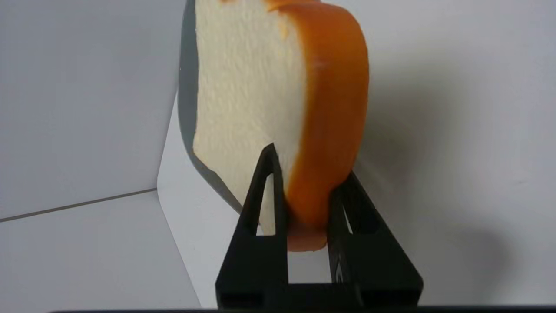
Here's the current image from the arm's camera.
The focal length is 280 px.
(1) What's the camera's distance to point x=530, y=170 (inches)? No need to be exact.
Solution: Maybe 3 in.
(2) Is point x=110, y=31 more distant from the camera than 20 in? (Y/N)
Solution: N
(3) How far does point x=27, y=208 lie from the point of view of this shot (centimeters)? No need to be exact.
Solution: I'd estimate 31 cm.
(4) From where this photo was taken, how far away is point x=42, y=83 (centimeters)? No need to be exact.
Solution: Looks like 23 cm.
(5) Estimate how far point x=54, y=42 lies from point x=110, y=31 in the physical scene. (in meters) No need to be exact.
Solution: About 0.04 m apart.
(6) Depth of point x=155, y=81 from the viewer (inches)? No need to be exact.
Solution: Around 11 in.
